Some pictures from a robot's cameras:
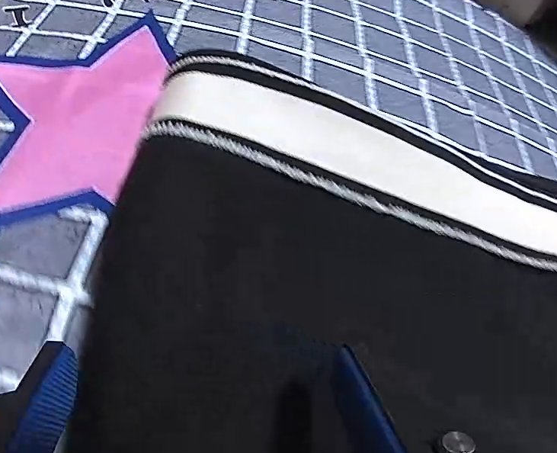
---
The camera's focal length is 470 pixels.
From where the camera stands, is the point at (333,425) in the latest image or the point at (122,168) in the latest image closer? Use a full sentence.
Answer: Out of the point at (333,425) in the latest image and the point at (122,168) in the latest image, closest to the camera is the point at (333,425) in the latest image.
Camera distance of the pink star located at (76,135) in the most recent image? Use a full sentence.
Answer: The estimated depth of the pink star located at (76,135) in the most recent image from the camera is 199 millimetres.
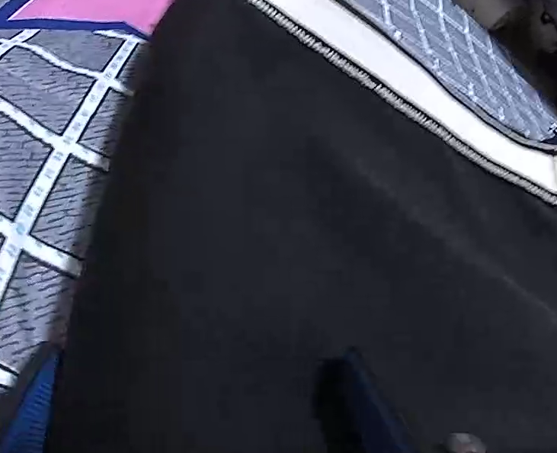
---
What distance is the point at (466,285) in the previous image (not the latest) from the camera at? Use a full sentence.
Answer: The point at (466,285) in the previous image (not the latest) has a depth from the camera of 184 millimetres.
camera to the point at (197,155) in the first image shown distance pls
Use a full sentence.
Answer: Along the camera's viewing axis, the point at (197,155) in the first image shown is 176 millimetres out.
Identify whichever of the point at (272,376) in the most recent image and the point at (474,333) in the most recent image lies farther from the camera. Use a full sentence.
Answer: Depth comparison of the point at (272,376) in the most recent image and the point at (474,333) in the most recent image: the farther is the point at (474,333) in the most recent image.
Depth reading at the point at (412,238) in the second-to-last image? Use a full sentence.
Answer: From where the picture was taken, the point at (412,238) in the second-to-last image is about 186 millimetres away.
